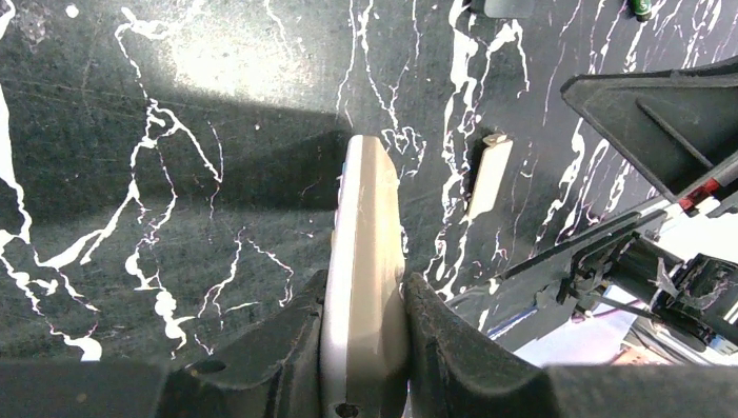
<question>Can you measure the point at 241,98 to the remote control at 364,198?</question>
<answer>approx. 2.7 inches</answer>
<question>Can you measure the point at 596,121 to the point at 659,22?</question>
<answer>approx. 6.6 inches</answer>
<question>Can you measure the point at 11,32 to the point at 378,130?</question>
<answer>approx. 5.6 inches</answer>
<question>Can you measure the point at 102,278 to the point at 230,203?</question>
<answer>approx. 2.2 inches</answer>
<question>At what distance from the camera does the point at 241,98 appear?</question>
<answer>approx. 6.9 inches</answer>
